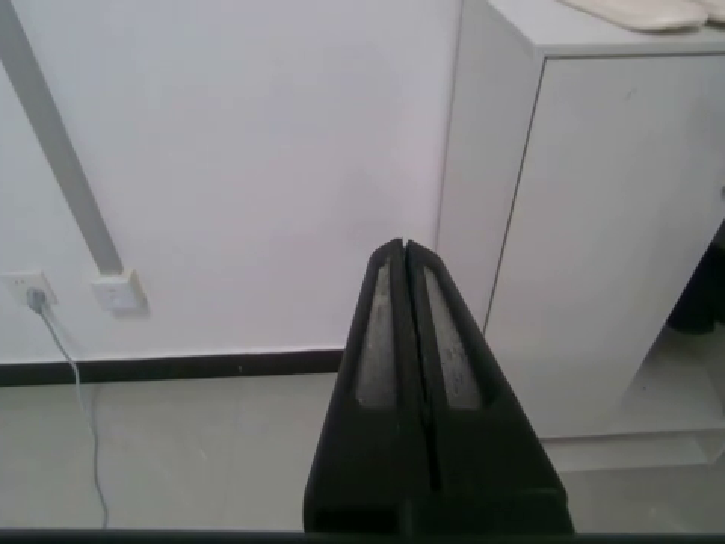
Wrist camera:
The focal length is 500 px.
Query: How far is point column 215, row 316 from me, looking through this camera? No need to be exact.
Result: 0.79 meters.
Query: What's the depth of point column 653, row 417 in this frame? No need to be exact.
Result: 0.71 meters.
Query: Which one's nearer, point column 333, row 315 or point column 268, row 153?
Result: Point column 268, row 153.
